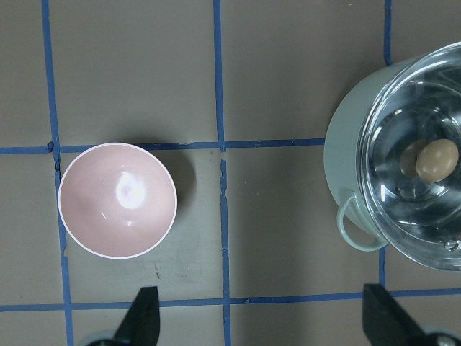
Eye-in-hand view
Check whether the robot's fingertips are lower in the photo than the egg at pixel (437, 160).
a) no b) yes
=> b
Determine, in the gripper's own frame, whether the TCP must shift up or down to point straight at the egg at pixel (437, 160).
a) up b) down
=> a
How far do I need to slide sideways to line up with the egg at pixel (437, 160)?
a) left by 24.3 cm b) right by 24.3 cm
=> b
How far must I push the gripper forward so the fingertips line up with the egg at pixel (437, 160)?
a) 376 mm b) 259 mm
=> b
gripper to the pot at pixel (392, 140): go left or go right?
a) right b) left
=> a
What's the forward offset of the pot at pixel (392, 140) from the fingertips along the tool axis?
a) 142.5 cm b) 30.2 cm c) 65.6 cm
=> b
